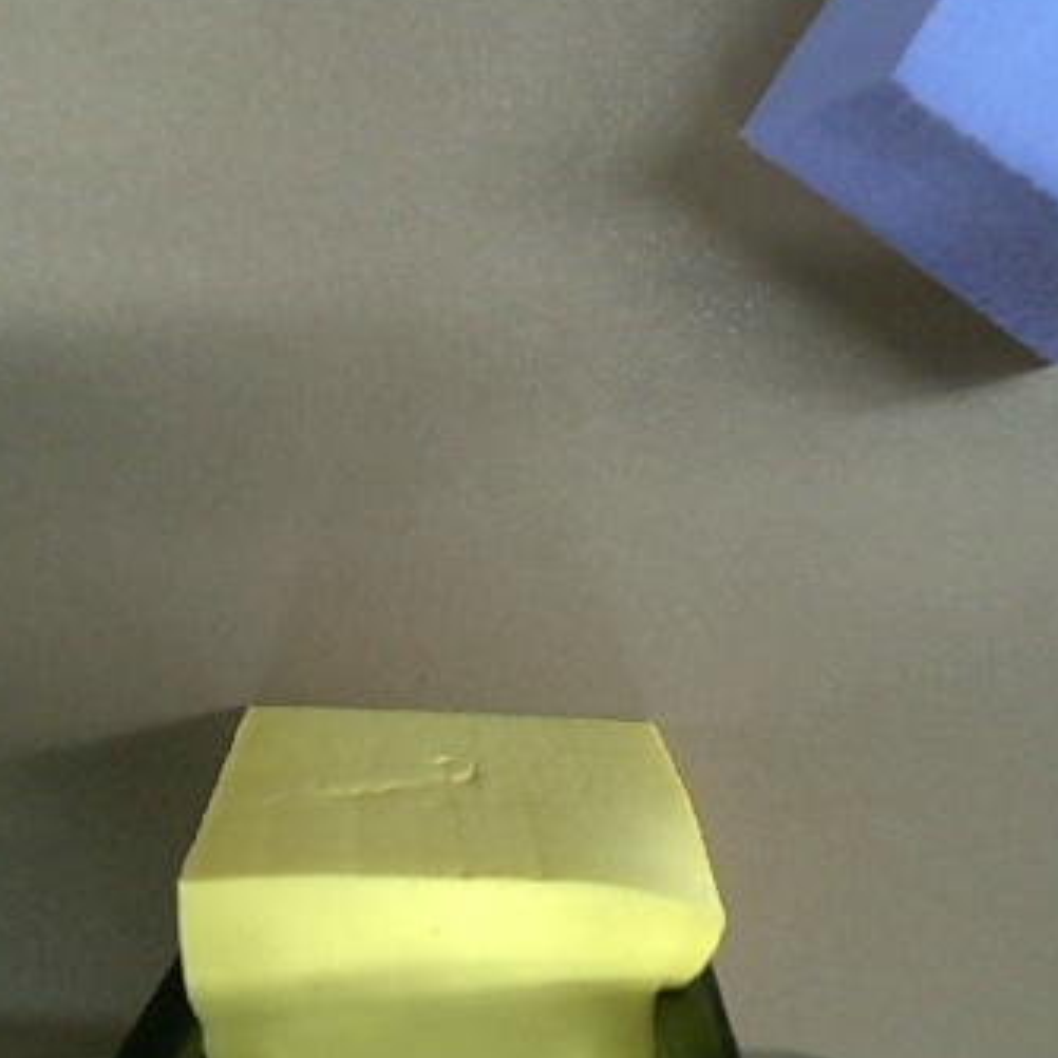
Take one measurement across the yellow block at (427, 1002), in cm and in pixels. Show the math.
Physical span: about 5.0 cm
Edge pixels: (194, 1002), (650, 1002)
Span in the image = 650 - 194 = 456 px
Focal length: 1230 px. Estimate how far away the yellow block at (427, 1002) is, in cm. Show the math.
Depth = focal length * physical span / span in the image = 1230 * 5.0 / 456 = 13.5 cm
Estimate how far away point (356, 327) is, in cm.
17.6
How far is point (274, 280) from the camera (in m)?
0.17
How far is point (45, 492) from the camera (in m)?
0.18
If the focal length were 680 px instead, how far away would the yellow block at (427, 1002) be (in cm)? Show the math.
Depth = focal length * physical span / span in the image = 680 * 5.0 / 456 = 7.5 cm
